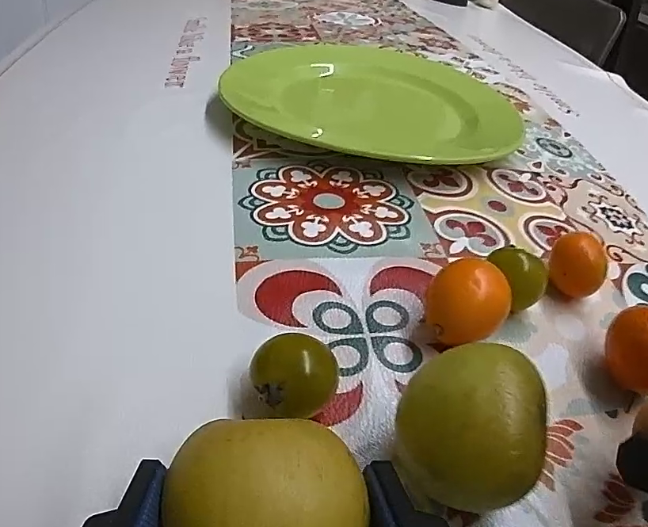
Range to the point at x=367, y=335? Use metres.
0.184 metres.

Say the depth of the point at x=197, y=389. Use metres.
0.158 metres.

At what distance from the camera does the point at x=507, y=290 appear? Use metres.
0.178 metres.

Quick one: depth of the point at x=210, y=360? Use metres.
0.168 metres.

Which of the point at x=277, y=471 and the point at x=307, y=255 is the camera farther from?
The point at x=307, y=255.

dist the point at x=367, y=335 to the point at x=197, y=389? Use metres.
0.067 metres.

